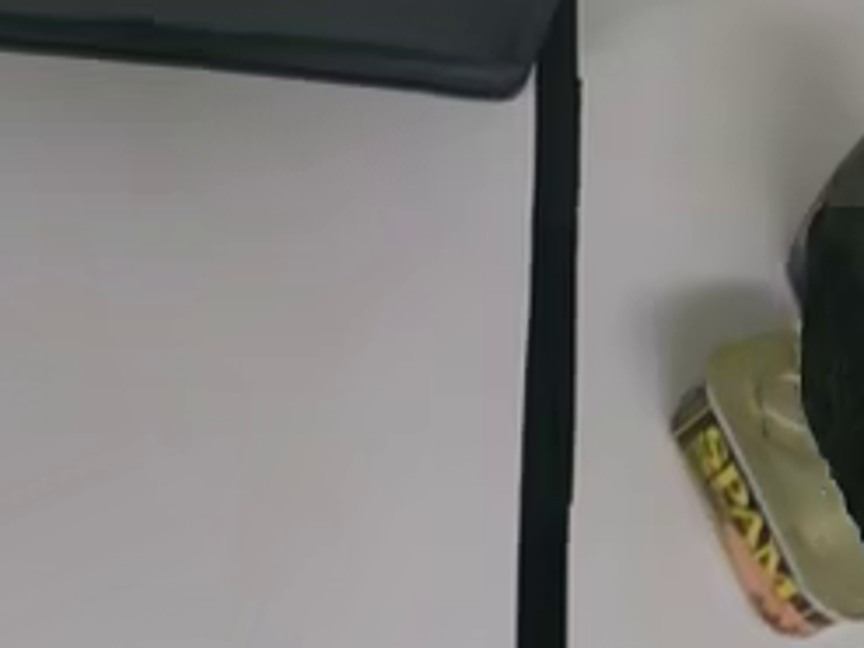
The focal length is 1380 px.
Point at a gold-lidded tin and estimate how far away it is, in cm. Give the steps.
Position in the image: (739, 429)
Edge pixels: (723, 347), (818, 632)
Apparent size = √((818 − 723)² + (632 − 347)²) = 300 px
Real size ≈ 9.9 cm
Distance = focal length × real size ÷ apparent size = 1380 × 9.9 ÷ 300 = 45.5 cm
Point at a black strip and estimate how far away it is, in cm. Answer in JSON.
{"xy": [547, 439], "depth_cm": 50.5}
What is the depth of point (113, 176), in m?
0.53
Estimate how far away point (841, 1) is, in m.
0.62
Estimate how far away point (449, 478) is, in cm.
49.2
